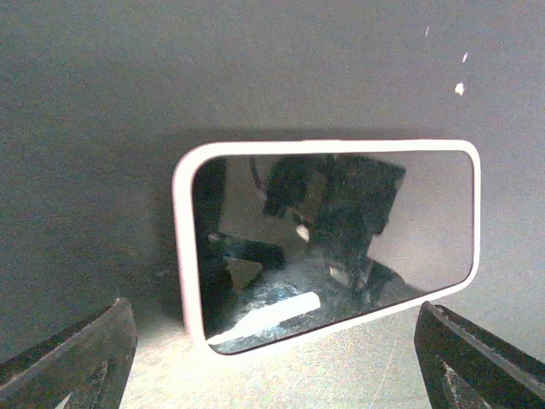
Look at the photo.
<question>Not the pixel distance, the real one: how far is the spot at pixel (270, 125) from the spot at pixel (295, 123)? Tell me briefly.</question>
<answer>Estimated: 1.2 cm.</answer>
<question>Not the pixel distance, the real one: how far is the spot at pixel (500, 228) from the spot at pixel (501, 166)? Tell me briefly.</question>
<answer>Estimated: 3.8 cm.</answer>
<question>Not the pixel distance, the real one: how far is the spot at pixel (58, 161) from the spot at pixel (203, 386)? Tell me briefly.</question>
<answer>Estimated: 9.1 cm.</answer>
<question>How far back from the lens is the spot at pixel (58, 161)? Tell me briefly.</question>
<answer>9.8 cm from the camera.</answer>
